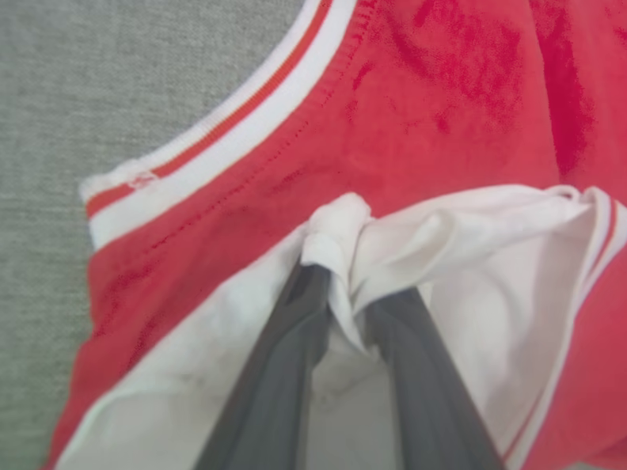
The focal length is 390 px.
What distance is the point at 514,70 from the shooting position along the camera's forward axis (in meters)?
0.117

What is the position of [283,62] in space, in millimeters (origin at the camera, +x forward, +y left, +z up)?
(118, 9, 53)

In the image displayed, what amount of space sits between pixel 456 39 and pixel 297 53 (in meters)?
0.053

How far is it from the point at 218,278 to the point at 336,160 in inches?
1.82

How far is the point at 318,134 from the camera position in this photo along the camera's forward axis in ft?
0.375

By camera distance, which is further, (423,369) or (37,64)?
(37,64)

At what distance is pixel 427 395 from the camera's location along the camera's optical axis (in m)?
0.061

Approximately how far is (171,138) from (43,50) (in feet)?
0.131

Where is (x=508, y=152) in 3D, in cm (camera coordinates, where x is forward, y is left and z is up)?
(11.6, -6.2, 2.7)

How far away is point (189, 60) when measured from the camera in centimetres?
11.3

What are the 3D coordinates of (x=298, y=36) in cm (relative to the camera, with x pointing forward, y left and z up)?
(12.1, 0.5, 6.3)

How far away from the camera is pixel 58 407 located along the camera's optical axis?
0.301 feet

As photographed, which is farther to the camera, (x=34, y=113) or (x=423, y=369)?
(x=34, y=113)

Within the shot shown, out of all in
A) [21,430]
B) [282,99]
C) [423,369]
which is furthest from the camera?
[282,99]

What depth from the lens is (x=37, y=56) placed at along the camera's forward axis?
4.17 inches

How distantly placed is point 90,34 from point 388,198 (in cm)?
9.3

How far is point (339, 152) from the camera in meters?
0.115

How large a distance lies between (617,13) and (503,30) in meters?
0.089

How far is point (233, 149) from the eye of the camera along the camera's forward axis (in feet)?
0.358

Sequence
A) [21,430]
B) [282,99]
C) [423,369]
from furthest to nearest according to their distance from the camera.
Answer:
1. [282,99]
2. [21,430]
3. [423,369]

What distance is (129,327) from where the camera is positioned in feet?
0.314

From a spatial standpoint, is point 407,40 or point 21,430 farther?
point 407,40

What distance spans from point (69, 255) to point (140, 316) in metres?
0.022
